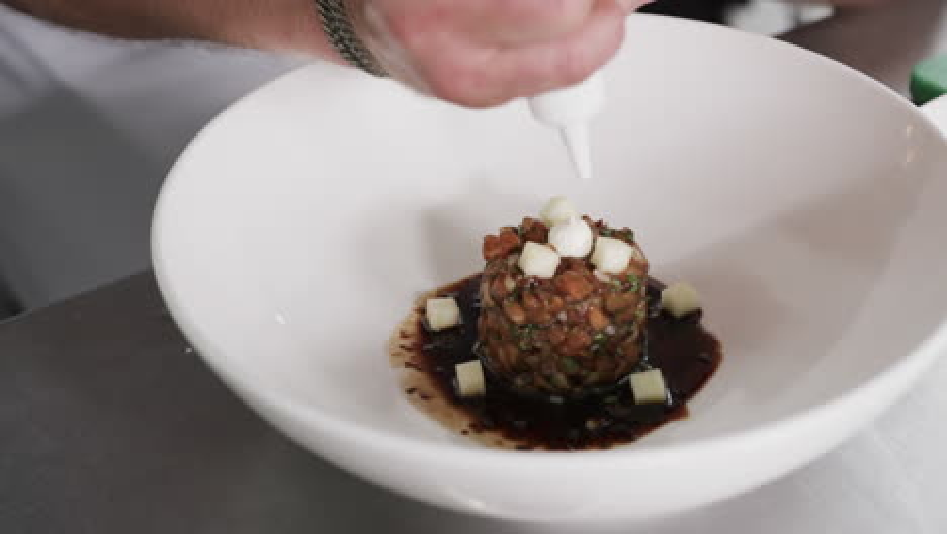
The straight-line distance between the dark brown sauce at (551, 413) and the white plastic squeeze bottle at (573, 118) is 11.7 cm.
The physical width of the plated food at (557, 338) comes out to 12.1 cm.
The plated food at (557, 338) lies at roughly 59.7 cm from the camera.
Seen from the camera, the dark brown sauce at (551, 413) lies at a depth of 60.9 cm.
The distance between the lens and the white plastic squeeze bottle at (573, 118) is 56.3 cm.
